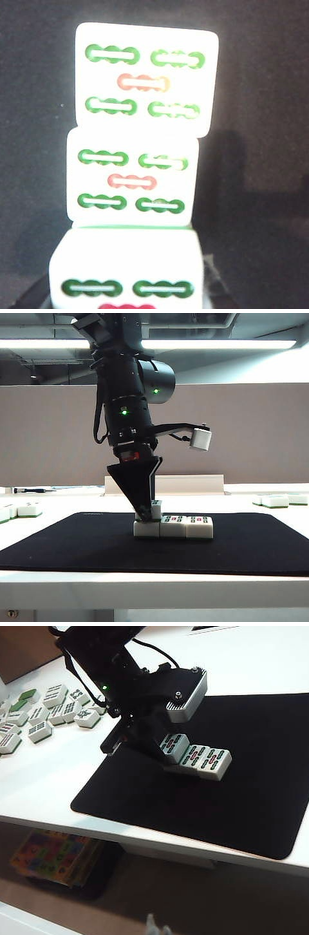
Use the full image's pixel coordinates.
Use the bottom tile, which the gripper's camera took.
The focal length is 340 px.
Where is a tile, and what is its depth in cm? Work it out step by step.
Position in the image: (173, 746)
Endpoints: (163, 740), (183, 752)
Size in pixels = √((183 - 163)² + (752 - 740)²) = 23 px
Physical size ≈ 3.6 cm
Distance = focal length × physical size / size in pixels = 340 × 3.6 / 23 = 53.2 cm
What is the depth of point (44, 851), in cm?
135.1
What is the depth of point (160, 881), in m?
1.28
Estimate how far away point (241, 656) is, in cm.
66.7
